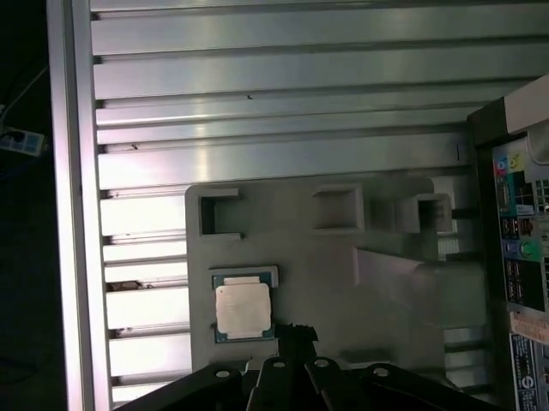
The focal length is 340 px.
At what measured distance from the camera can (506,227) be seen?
11.04 inches

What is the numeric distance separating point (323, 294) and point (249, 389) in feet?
0.614

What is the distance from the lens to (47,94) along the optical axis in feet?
3.598

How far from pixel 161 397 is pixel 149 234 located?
0.705ft

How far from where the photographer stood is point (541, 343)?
0.279 meters

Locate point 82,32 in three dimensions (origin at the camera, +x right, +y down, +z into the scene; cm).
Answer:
(-16.8, -15.7, 29.6)

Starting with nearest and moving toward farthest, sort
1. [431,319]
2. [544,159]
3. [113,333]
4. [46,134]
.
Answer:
1. [431,319]
2. [544,159]
3. [113,333]
4. [46,134]

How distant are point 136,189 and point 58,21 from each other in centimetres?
16.2

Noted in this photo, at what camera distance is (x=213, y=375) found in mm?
108

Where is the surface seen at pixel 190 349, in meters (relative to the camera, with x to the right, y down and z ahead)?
(-0.071, 0.119, 0.289)

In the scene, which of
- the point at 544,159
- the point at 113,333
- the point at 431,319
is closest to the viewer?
the point at 431,319

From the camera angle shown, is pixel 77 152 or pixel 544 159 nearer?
pixel 544 159

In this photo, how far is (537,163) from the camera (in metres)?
0.246

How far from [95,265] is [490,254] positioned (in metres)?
0.337

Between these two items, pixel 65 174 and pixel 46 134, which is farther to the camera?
pixel 46 134

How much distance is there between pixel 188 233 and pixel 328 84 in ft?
0.592

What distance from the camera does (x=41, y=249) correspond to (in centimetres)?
107.7

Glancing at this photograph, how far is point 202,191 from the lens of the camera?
0.253 metres

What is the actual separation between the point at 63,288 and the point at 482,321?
30.3 centimetres

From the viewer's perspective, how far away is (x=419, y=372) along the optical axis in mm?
293

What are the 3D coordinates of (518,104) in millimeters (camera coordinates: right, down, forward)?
(176, -76, 241)

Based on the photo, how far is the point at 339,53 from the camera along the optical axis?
30.6 cm
